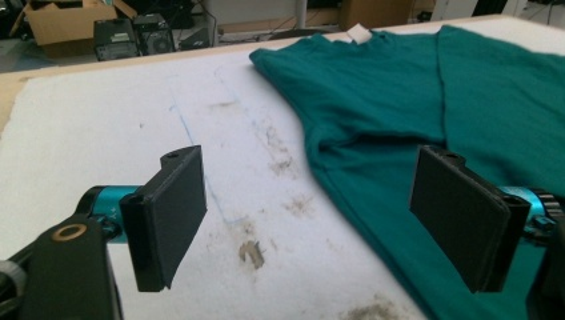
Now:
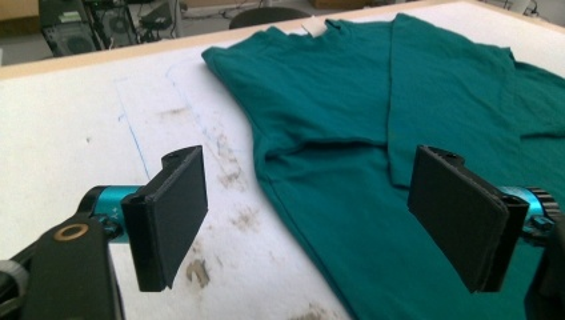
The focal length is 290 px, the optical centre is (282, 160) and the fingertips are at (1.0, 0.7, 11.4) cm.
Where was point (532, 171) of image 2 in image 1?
out of view
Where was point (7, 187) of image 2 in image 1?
[65, 163]
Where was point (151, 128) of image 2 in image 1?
[201, 118]
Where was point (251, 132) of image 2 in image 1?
[301, 125]
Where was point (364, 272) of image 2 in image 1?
[435, 265]
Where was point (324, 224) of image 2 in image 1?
[385, 214]
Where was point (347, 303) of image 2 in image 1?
[419, 297]
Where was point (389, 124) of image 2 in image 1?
[446, 123]
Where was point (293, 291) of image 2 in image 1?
[356, 280]
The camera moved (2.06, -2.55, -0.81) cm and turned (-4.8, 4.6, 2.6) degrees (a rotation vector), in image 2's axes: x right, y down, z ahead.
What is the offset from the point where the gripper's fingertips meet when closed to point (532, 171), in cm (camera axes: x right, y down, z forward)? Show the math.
In image 1: out of view, so can't triangulate
Depth ≈ 22.4 cm
Right of the camera ≈ 19.5 cm
Down from the camera ≈ 0.9 cm
From the fingertips = (right, down, depth) − fingertips = (19.5, 0.9, 22.4) − (1.0, 0.7, 11.4) = (18.5, 0.2, 11.0) cm
Between the fingers? no
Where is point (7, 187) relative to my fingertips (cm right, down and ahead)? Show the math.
In image 1: (65, 163)
Lens distortion: small
Without the rotation = (65, 163) rotated by (4.8, -4.6, -2.6) degrees = (26, 149)
Disparity in y = 149 − 187 = -38 px
Pixels from centre = 149 − 160 = -11 px
Depth = (focal length × move down − pixels from centre × move ahead) / disparity = (290 × (-2.55) − (-11) × (-0.81)) / (-38) = (-739.5 − 8.91) / (-38) = -748.41 / (-38) = 19.7 cm
Right of the camera ≈ -18.9 cm
Down from the camera ≈ 1.9 cm
From the fingertips = (right, down, depth) − fingertips = (-18.9, 1.9, 19.7) − (1.0, 0.7, 11.4) = (-19.9, 1.2, 8.3) cm
Between the fingers? no
